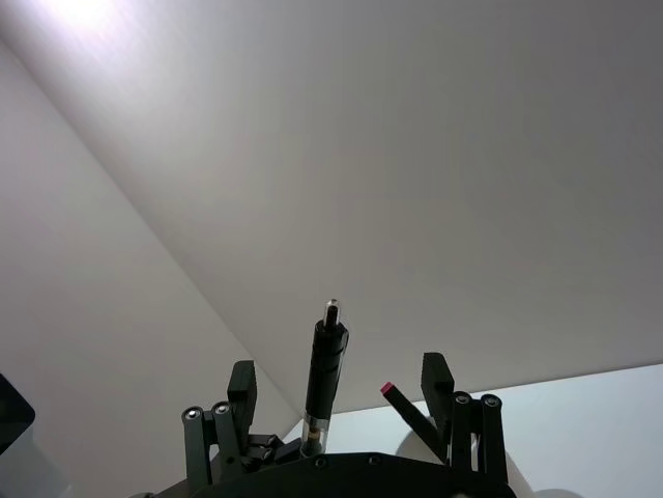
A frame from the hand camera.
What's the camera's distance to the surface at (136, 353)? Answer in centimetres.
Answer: 80.7 cm
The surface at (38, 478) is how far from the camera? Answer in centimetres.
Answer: 24.2 cm
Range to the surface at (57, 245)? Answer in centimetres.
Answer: 79.7 cm
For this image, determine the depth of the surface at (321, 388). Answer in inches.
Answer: 6.4 in
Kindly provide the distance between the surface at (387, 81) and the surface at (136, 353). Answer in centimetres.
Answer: 70.4 cm
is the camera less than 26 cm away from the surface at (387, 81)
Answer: no
